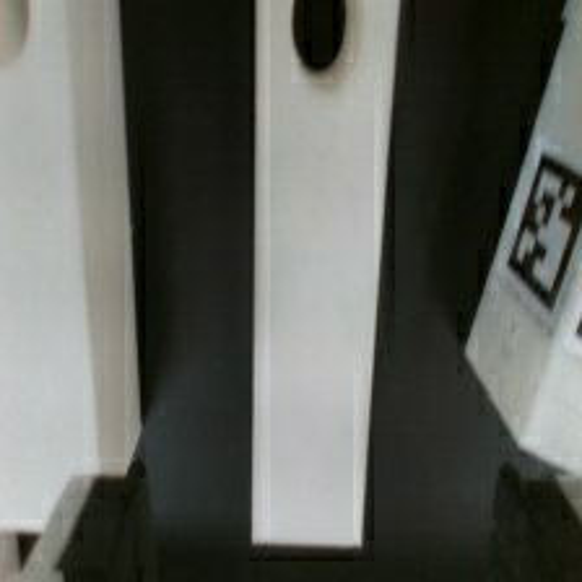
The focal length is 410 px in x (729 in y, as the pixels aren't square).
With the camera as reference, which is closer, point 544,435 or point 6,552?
point 544,435

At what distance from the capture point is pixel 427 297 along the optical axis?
0.436ft

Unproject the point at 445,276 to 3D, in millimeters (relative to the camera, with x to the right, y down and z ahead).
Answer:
(48, -2, 132)

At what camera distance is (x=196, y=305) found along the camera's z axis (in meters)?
0.132

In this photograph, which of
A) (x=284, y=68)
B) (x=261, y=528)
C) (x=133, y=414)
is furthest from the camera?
(x=133, y=414)

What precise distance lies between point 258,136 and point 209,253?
0.042 meters

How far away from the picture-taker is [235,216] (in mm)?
127

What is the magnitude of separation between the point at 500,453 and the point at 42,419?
0.142 metres

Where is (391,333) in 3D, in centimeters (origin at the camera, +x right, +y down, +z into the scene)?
(3.2, 0.9, 13.5)

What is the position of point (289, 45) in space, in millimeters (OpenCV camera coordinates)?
(-1, -30, 90)

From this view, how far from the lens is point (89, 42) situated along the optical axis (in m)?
0.101

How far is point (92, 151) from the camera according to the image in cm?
10.3

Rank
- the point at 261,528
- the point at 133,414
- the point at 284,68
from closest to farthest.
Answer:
the point at 284,68, the point at 261,528, the point at 133,414

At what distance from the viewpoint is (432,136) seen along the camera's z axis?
12.3 centimetres

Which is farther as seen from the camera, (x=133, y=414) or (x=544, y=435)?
(x=133, y=414)

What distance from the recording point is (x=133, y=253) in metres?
0.129

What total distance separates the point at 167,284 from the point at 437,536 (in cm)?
10.8

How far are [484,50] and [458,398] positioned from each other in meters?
0.063

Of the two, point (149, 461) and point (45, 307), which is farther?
point (149, 461)

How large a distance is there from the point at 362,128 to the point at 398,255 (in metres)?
0.043

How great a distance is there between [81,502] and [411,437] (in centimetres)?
10.5

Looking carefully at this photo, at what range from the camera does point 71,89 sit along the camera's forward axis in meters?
0.093

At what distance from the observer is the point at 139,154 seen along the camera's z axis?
0.404 feet
